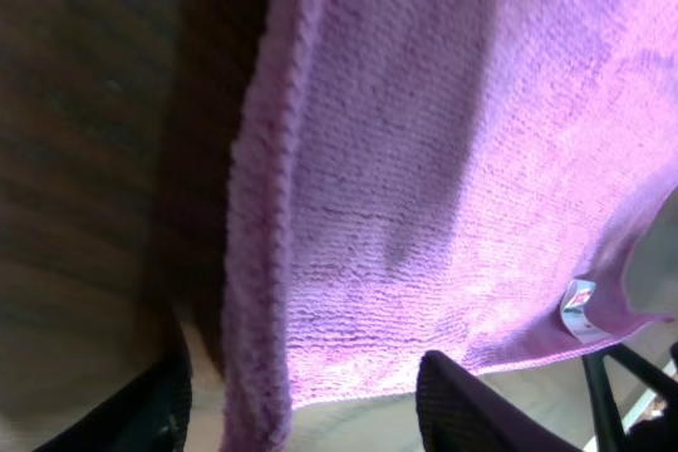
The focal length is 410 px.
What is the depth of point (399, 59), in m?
0.085
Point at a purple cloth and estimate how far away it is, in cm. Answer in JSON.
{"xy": [463, 146], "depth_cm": 11.1}
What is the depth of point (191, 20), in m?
0.063
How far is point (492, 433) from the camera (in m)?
0.060
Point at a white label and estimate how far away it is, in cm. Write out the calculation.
Position in the image: (581, 327)
Endpoints: (573, 280), (589, 341)
Apparent size = √((589 - 573)² + (341 - 280)²) = 63 px
True size ≈ 3.3 cm
Distance from the camera = focal length × true size / apparent size = 410 × 3.3 / 63 = 21.5 cm
